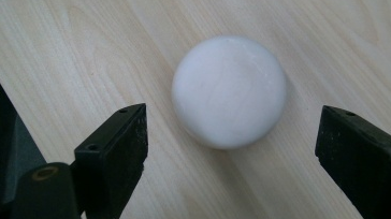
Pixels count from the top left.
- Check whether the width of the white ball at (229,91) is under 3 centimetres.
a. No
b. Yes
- a
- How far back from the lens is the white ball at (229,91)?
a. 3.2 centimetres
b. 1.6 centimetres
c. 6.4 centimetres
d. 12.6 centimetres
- d
